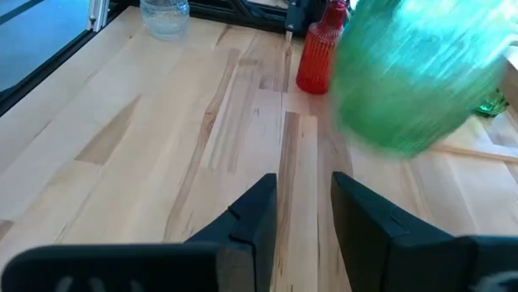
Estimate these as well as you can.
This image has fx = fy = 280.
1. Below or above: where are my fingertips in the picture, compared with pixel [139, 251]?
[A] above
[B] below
[A] above
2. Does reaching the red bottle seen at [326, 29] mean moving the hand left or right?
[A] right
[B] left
[A] right
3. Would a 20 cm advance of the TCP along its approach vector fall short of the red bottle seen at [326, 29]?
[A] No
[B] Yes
[B] Yes
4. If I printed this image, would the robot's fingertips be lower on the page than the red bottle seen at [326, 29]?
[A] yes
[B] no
[A] yes
